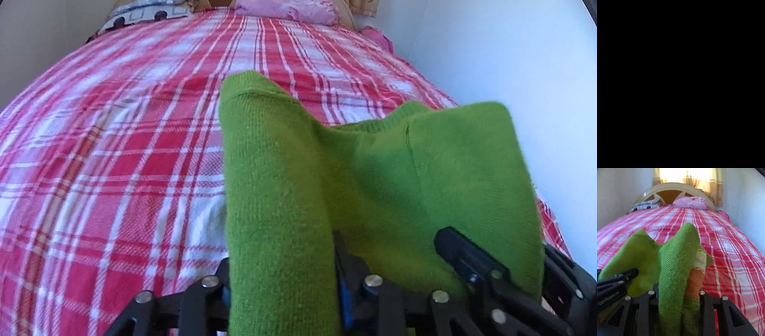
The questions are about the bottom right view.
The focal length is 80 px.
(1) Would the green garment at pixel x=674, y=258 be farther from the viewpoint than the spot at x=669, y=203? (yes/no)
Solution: No
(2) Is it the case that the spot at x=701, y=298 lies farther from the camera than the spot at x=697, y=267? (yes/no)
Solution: No
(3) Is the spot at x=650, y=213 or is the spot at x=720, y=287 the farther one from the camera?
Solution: The spot at x=650, y=213
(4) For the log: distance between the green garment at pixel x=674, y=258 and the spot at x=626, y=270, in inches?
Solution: 4.7 inches
